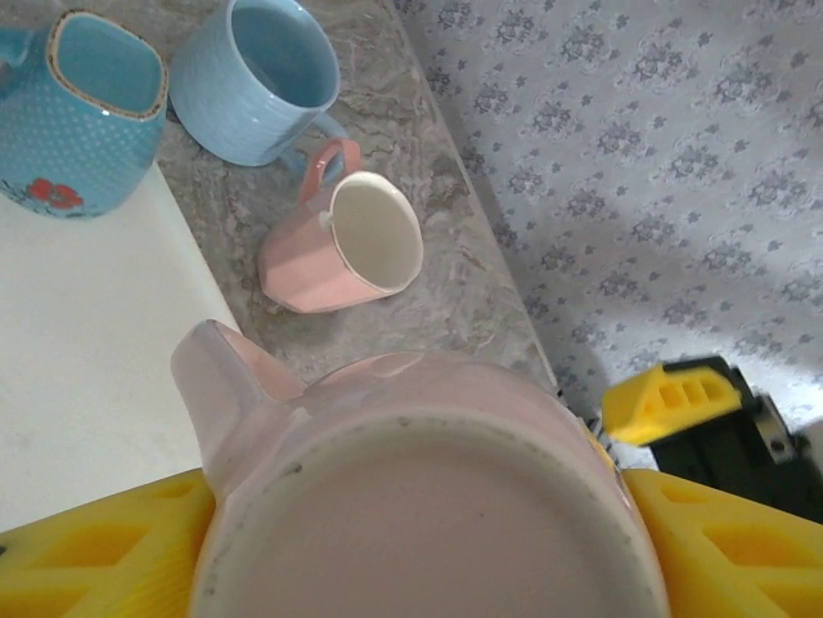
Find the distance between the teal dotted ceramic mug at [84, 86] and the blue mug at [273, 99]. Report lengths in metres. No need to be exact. Approximately 0.12 m.
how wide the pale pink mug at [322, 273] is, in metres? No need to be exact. Approximately 0.09 m.
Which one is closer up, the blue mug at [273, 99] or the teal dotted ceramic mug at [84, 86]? The teal dotted ceramic mug.
